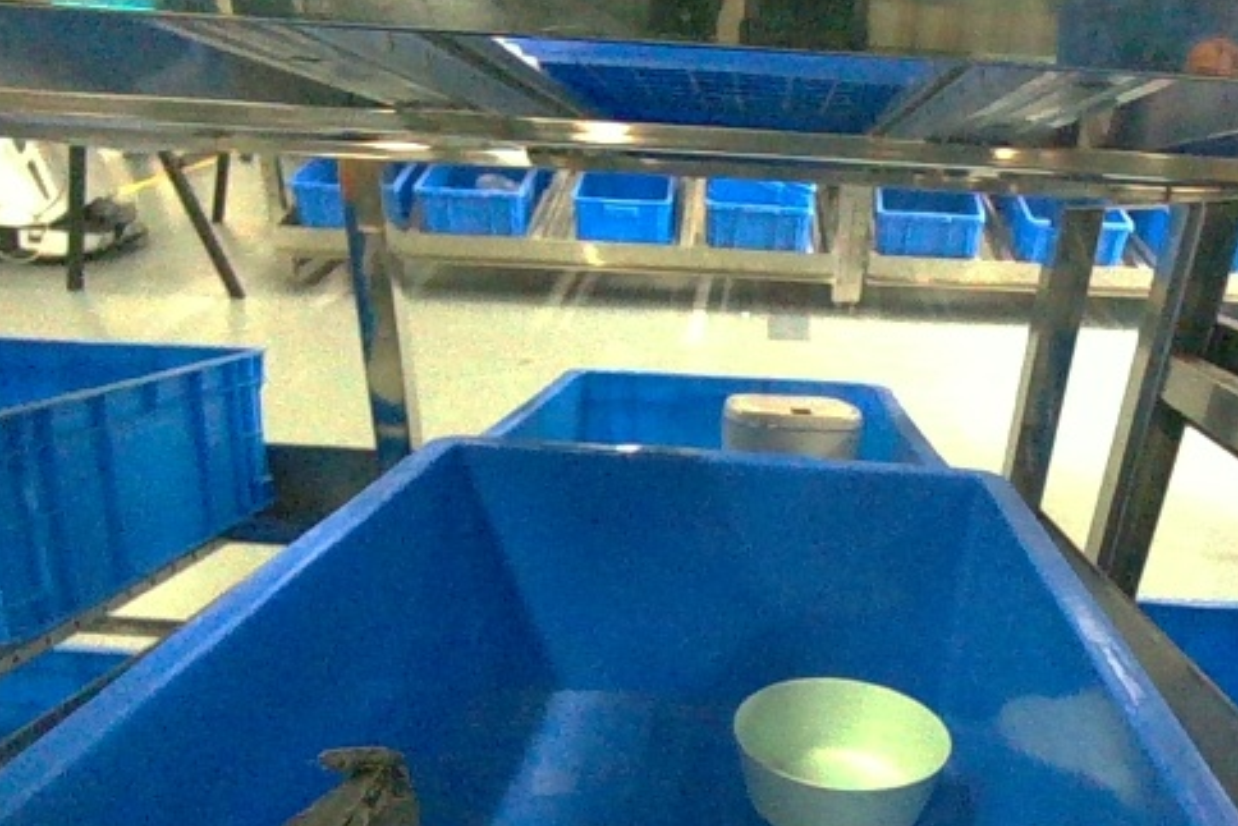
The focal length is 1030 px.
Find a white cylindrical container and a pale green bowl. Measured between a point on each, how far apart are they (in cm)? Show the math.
White cylindrical container: at (791, 425), depth ≈ 93.4 cm
Pale green bowl: at (842, 760), depth ≈ 61.0 cm
Offset in the image plane ≈ 24.3 cm
Depth offset = 93.4 - 61.0 = 32.4 cm
Distance = √(offset in the image plane² + depth offset²) = √(24.3² + 32.4²) = 40.5 cm
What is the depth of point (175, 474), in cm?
91.5
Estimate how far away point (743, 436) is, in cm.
96.2
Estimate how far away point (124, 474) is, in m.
0.838
